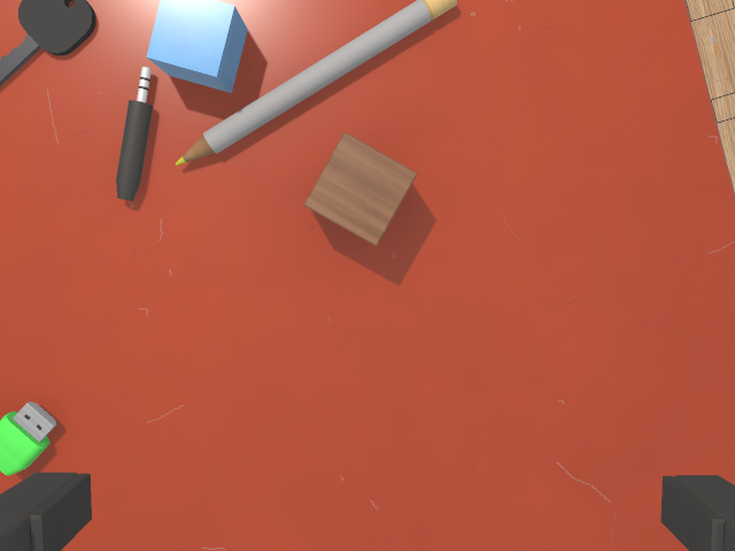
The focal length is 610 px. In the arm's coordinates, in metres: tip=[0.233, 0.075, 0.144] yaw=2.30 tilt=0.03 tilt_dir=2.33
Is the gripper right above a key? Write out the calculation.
Key: pixel (48, 31)
Going straight down, the gripper lands at: (366, 355)
Gap right in the picture ~ -0.122 m
Gap up in the picture ~ 0.129 m
Picture right, in the arm's axes = (cos(yaw), sin(yaw)) = (cos(2.30), sin(2.30)) = (-0.666, 0.746)
Picture up, in the arm's axes = (-sin(yaw), cos(yaw)) = (-0.746, -0.666)
Move = gap right * picture right + gap up * picture up = -0.122 * (-0.666, 0.746) + 0.129 * (-0.746, -0.666) = (-0.015, -0.177) m
New position = tip + move = (0.233, 0.075) + (-0.015, -0.177) = (0.218, -0.102) m
Length of the move = sqrt((-0.015)**2 + (-0.177)**2) = 0.178 m
Lined up (within 0.02 m)? 0.178 >= 0.02, so no
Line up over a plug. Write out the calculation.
Plug: pixel (134, 141)
Going straight down, the gripper lands at: (366, 355)
Gap right in the picture ~ -0.088 m
Gap up in the picture ~ 0.086 m
Picture right, in the arm's axes = (cos(yaw), sin(yaw)) = (cos(2.30), sin(2.30)) = (-0.666, 0.746)
Picture up, in the arm's axes = (-sin(yaw), cos(yaw)) = (-0.746, -0.666)
Move = gap right * picture right + gap up * picture up = -0.088 * (-0.666, 0.746) + 0.086 * (-0.746, -0.666) = (-0.006, -0.123) m
New position = tip + move = (0.233, 0.075) + (-0.006, -0.123) = (0.227, -0.048) m
Length of the move = sqrt((-0.006)**2 + (-0.123)**2) = 0.123 m
Lined up already (within 0.02 m)? 0.123 >= 0.02, so no
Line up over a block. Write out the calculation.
Block: pixel (360, 188)
Going straight down, the gripper lands at: (366, 355)
Gap right in the picture ~ -0.002 m
Gap up in the picture ~ 0.066 m
Picture right, in the arm's axes = (cos(yaw), sin(yaw)) = (cos(2.30), sin(2.30)) = (-0.666, 0.746)
Picture up, in the arm's axes = (-sin(yaw), cos(yaw)) = (-0.746, -0.666)
Move = gap right * picture right + gap up * picture up = -0.002 * (-0.666, 0.746) + 0.066 * (-0.746, -0.666) = (-0.048, -0.045) m
New position = tip + move = (0.233, 0.075) + (-0.048, -0.045) = (0.185, 0.030) m
Length of the move = sqrt((-0.048)**2 + (-0.045)**2) = 0.066 m
Lined up already (within 0.02 m)? 0.066 >= 0.02, so no
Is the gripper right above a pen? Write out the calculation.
Pen: pixel (317, 77)
Going straight down, the gripper lands at: (366, 355)
Gap right in the picture ~ -0.018 m
Gap up in the picture ~ 0.110 m
Picture right, in the arm's axes = (cos(yaw), sin(yaw)) = (cos(2.30), sin(2.30)) = (-0.666, 0.746)
Picture up, in the arm's axes = (-sin(yaw), cos(yaw)) = (-0.746, -0.666)
Move = gap right * picture right + gap up * picture up = -0.018 * (-0.666, 0.746) + 0.110 * (-0.746, -0.666) = (-0.070, -0.087) m
New position = tip + move = (0.233, 0.075) + (-0.070, -0.087) = (0.163, -0.012) m
Length of the move = sqrt((-0.070)**2 + (-0.087)**2) = 0.112 m
Lined up (within 0.02 m)? 0.112 >= 0.02, so no
